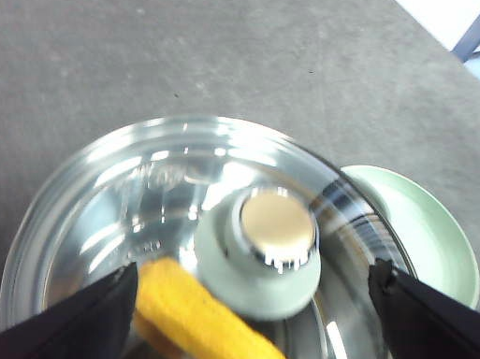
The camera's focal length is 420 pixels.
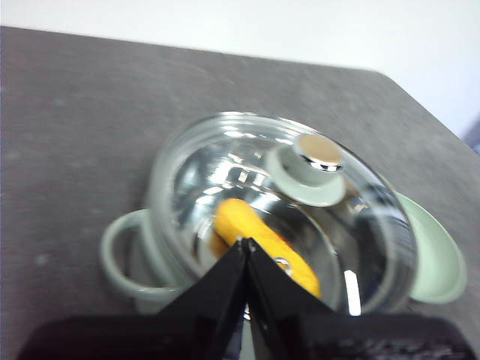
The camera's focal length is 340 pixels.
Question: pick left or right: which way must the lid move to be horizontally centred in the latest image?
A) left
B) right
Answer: A) left

